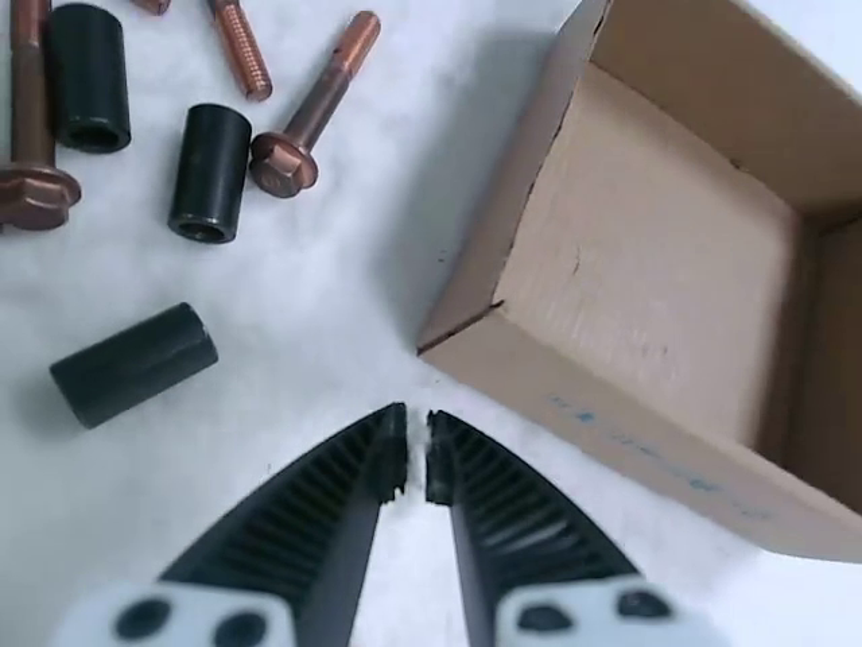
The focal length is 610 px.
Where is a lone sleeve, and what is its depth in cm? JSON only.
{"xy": [136, 365], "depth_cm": 14.3}
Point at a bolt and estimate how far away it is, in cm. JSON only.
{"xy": [317, 101], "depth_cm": 18.1}
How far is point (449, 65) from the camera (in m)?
0.212
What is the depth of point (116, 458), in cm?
14.9
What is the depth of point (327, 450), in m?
0.113
